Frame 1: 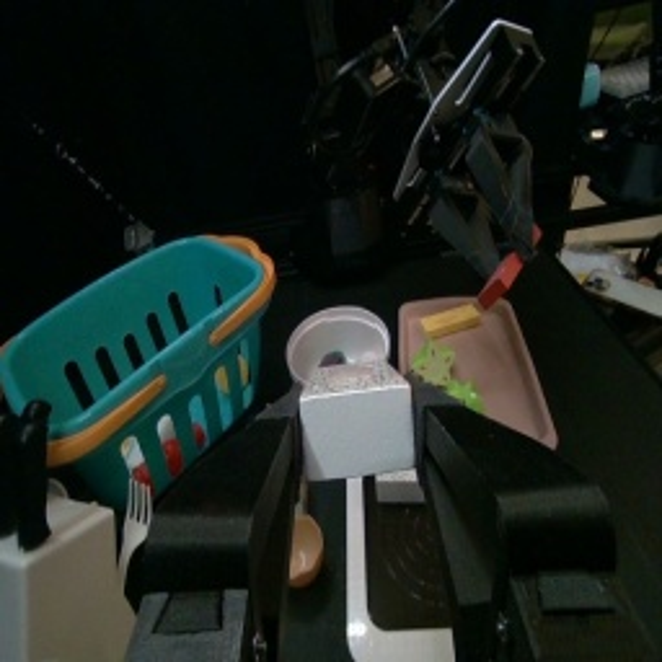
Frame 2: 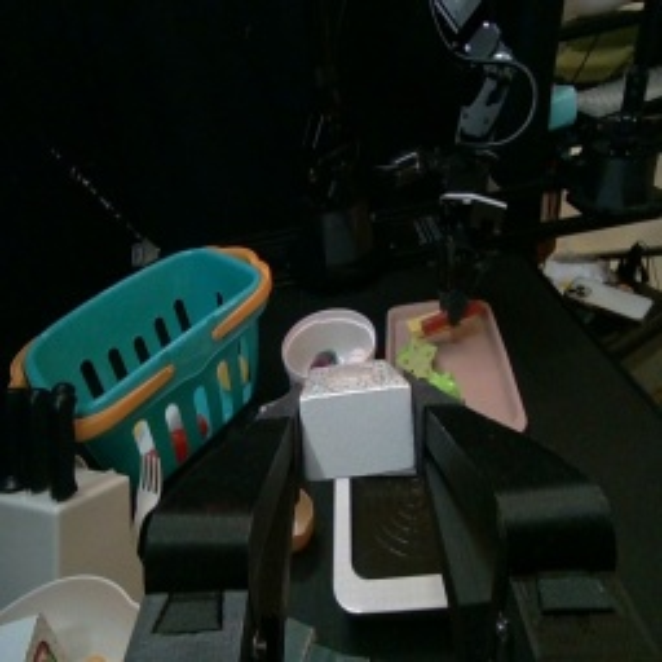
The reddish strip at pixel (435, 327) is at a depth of 586mm.
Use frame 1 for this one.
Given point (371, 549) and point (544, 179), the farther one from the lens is point (544, 179).
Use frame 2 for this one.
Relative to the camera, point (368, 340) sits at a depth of 587mm.
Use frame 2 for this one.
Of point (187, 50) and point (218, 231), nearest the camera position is point (187, 50).
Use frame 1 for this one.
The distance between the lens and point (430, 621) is 314mm.
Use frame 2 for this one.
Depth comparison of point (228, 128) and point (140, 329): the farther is point (228, 128).
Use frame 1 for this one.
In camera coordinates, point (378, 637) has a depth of 308mm.
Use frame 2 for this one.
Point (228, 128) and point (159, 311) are 319mm apart.
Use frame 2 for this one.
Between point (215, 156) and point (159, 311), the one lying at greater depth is point (215, 156).
